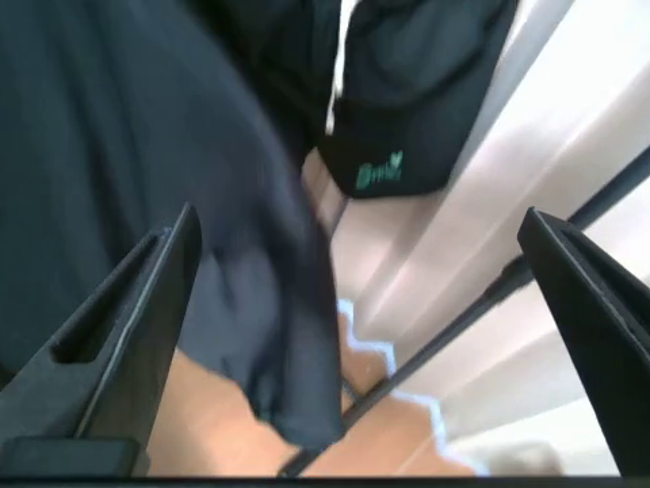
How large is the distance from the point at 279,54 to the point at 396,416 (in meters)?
1.031

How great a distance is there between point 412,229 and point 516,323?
281 mm

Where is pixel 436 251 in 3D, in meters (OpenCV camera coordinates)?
(0.236, 0.016, 0.919)

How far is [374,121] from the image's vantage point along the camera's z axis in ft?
2.085

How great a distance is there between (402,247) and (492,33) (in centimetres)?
51.5

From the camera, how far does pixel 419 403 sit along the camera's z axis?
1.255m

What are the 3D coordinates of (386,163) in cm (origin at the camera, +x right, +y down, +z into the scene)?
(10.7, -13.8, 75.1)

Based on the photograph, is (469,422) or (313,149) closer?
(313,149)

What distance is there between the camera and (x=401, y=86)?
1.872 ft

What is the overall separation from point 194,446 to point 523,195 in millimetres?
915

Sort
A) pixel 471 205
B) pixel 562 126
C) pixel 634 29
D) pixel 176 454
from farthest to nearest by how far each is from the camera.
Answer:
1. pixel 176 454
2. pixel 471 205
3. pixel 562 126
4. pixel 634 29

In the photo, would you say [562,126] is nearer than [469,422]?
Yes

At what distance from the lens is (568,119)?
615 millimetres

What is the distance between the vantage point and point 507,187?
0.747 m

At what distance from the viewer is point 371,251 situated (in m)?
1.124

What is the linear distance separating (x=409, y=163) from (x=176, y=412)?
2.703 feet

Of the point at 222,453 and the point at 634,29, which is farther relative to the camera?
the point at 222,453

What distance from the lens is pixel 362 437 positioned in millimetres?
1152

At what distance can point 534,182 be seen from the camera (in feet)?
2.352

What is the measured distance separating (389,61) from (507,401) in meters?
0.780

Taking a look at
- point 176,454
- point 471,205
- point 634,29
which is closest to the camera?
point 634,29

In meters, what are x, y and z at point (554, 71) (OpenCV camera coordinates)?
(0.305, -0.229, 0.572)

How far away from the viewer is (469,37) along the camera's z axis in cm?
53.5
